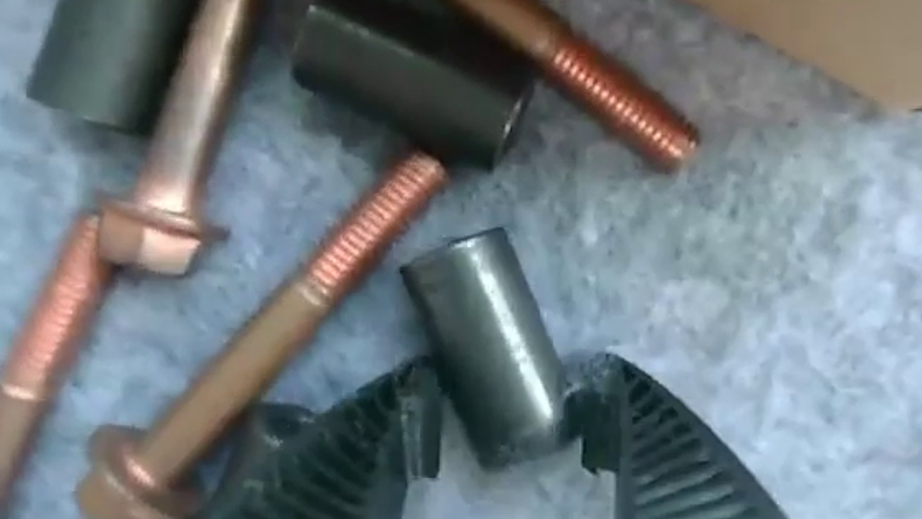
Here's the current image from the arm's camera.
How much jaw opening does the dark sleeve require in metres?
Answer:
Roughly 0.017 m.
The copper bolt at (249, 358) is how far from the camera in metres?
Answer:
Approximately 0.113 m.
